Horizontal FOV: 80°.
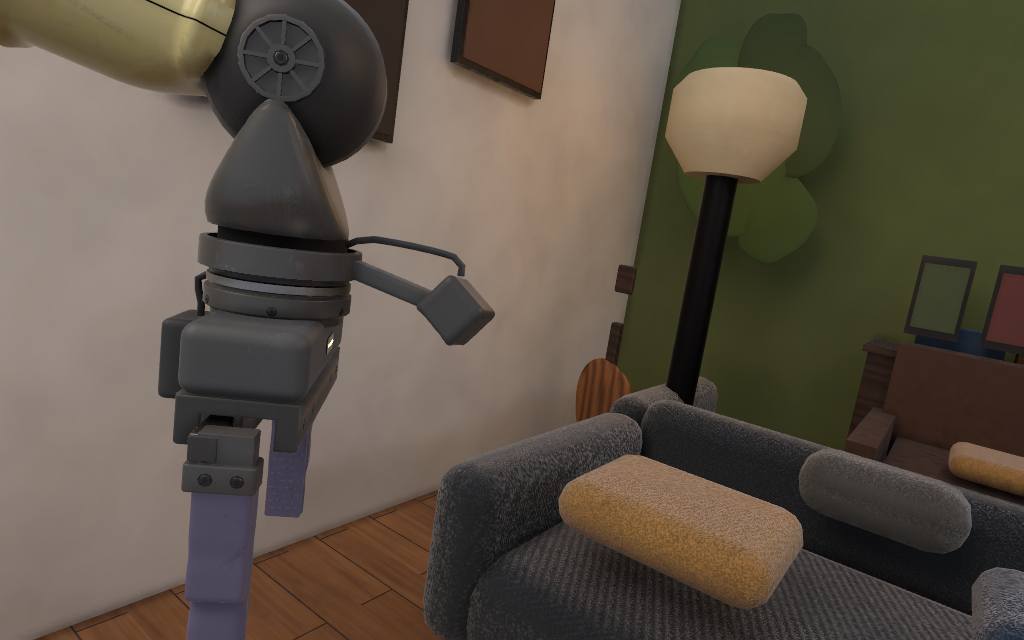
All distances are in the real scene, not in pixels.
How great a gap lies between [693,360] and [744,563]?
4.438 ft

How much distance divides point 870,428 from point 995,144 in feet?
4.81

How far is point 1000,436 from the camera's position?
7.469ft

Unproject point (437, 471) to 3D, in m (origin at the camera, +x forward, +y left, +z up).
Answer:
(2.597, 0.315, -0.641)

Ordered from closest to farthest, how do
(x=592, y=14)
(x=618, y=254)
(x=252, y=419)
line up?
(x=252, y=419), (x=592, y=14), (x=618, y=254)

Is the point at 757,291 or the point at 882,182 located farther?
the point at 757,291

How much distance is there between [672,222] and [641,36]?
1.00 m

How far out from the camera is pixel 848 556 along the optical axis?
1714mm

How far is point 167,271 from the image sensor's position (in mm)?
1557

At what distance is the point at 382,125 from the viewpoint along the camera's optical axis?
191.9cm

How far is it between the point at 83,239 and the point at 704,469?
1.80 m

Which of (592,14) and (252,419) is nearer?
(252,419)

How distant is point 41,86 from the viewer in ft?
4.20

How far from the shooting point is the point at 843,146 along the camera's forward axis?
299.0 centimetres

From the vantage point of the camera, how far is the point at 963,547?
1557 millimetres

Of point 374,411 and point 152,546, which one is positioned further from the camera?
point 374,411

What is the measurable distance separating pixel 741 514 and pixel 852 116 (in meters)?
2.48

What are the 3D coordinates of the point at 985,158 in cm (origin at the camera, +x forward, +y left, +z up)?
(266.7, -205.9, 70.2)

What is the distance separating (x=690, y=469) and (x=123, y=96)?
6.098 ft

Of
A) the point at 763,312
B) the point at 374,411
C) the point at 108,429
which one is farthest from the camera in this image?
the point at 763,312

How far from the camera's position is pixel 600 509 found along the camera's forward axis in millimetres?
1264

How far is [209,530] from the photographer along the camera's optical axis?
0.744 feet

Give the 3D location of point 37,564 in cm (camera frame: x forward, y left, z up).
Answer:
(146.2, 113.1, -58.3)
